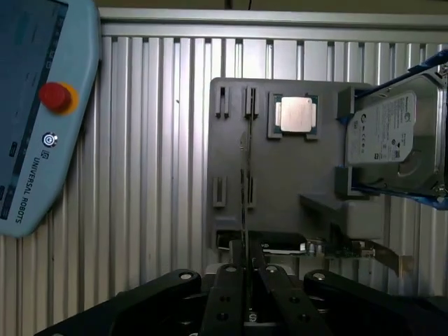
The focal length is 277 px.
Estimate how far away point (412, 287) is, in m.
0.36
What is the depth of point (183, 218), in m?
0.35
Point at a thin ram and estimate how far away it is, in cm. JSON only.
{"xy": [249, 150], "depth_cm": 34.7}
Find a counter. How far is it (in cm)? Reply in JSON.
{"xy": [154, 175], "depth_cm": 35.4}
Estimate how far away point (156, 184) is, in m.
0.35
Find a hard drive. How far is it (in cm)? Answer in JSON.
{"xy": [384, 140], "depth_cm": 26.5}
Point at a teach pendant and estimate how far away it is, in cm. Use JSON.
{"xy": [41, 105], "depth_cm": 31.5}
